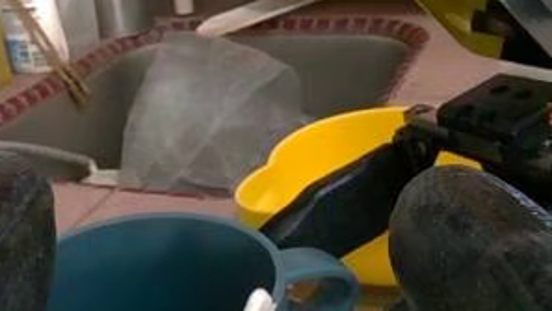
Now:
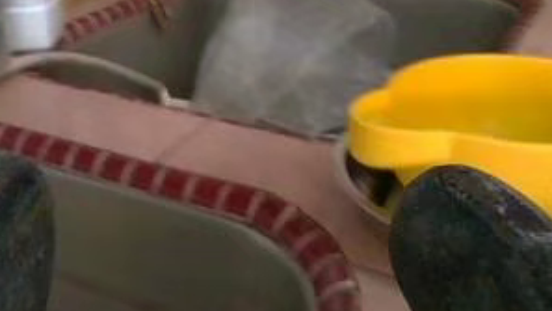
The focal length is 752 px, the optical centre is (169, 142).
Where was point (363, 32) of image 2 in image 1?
[268, 85]
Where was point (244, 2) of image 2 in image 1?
[159, 70]
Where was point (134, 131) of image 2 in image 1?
hidden
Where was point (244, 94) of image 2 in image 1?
[166, 156]
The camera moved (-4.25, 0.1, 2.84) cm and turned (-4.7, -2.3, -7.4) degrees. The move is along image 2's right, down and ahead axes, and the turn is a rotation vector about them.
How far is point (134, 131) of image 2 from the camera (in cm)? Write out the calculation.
Match in image 1: hidden, so can't triangulate
Estimated depth ≈ 44.7 cm
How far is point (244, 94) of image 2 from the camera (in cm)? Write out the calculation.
Match in image 1: (166, 156)
Lens distortion: small
With the camera's turn undone = (166, 156) rotated by (4.7, 2.3, 7.4) degrees = (198, 96)
Shift in x = 198 - 244 = -46 px
Pixels from centre = 198 - 169 = 29 px
Depth = (focal length * move right - pixels from centre * move ahead) / shift = (752 * (-4.25) - 29 * 2.84) / (-46) = (-3196 - 82.36) / (-46) = -3278.36 / (-46) = 71.3 cm
